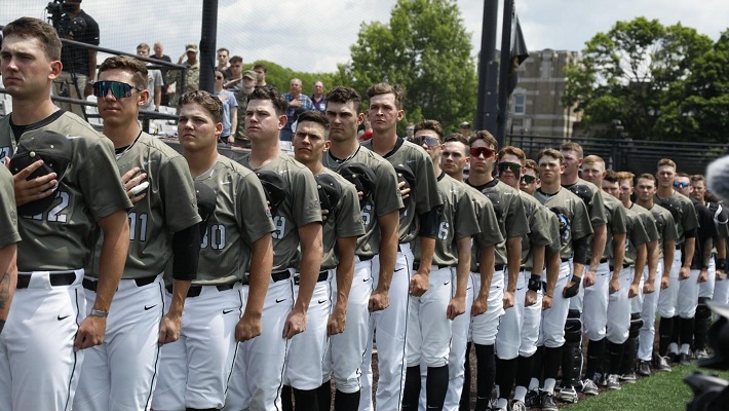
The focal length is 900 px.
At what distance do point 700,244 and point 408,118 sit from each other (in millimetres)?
35107

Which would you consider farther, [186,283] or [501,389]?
[501,389]

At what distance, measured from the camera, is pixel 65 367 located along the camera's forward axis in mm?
3965

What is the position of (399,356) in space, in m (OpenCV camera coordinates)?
(0.26, 1.12, 6.73)

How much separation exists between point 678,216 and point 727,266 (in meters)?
2.15

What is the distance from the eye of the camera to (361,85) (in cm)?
4991

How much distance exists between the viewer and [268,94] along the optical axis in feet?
18.4

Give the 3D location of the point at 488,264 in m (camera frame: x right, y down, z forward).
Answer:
(1.07, 0.51, 7.81)

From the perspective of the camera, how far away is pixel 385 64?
171ft

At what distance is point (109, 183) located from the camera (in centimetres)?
407

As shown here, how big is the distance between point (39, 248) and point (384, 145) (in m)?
3.46

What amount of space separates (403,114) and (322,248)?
1659 millimetres

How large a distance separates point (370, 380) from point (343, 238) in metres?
1.45

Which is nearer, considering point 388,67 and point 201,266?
point 201,266

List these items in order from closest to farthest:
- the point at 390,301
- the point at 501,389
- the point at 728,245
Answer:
the point at 390,301 < the point at 501,389 < the point at 728,245

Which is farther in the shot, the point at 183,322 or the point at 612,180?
the point at 612,180

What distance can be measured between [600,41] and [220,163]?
62414 mm

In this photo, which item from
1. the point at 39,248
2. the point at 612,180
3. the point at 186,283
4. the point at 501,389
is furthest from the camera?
the point at 612,180

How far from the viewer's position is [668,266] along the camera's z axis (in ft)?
39.1

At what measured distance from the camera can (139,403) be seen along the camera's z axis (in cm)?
445

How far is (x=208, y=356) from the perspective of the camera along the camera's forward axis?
4918 millimetres

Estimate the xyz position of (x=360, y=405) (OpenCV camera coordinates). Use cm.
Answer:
(-3, 151, 682)

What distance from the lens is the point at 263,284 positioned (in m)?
5.08
